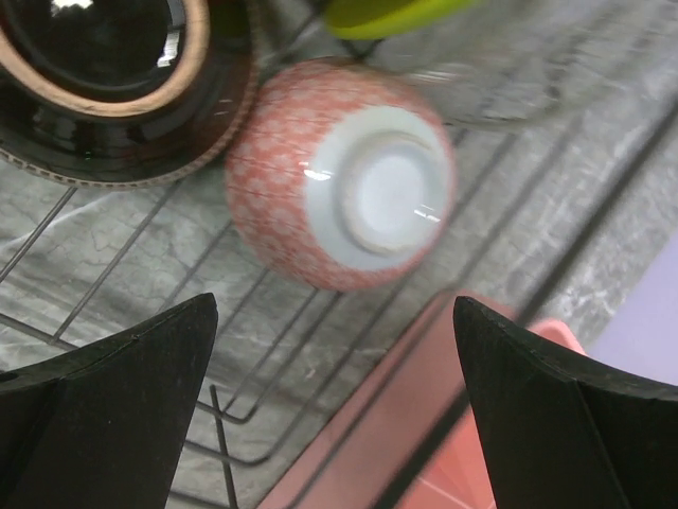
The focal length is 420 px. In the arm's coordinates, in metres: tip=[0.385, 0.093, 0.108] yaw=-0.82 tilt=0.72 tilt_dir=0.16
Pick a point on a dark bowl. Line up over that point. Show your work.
Dark bowl: pixel (125, 94)
Spot straight below the gripper: (296, 271)
Error right in the picture: about -0.057 m
Error up in the picture: about 0.069 m
Picture right, in the arm's axes = (cos(yaw), sin(yaw)) = (cos(-0.82), sin(-0.82)) = (0.682, -0.731)
Picture up, in the arm's axes = (-sin(yaw), cos(yaw)) = (0.731, 0.682)
Move = error right * picture right + error up * picture up = -0.057 * (0.682, -0.731) + 0.069 * (0.731, 0.682) = (0.012, 0.089) m
New position = tip + move = (0.385, 0.093) + (0.012, 0.089) = (0.397, 0.182) m
Length of the move = sqrt(0.012^2 + 0.089^2) = 0.090 m
Lined up to begin with (within 0.02 m)? 0.090 >= 0.02, so no
